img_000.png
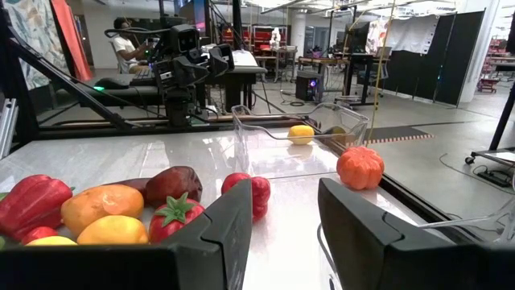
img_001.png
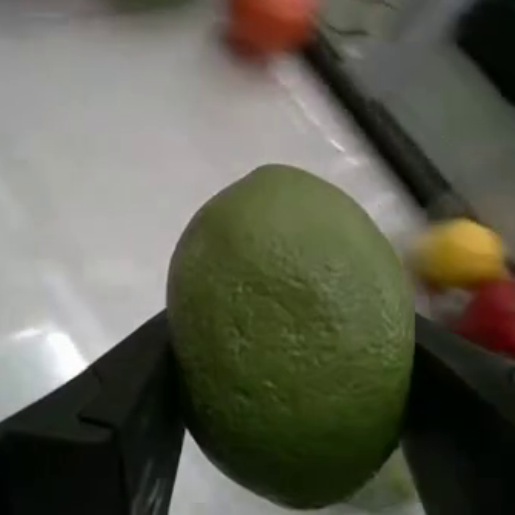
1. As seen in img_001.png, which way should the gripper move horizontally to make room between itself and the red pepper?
left
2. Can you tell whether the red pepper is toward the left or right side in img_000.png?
left
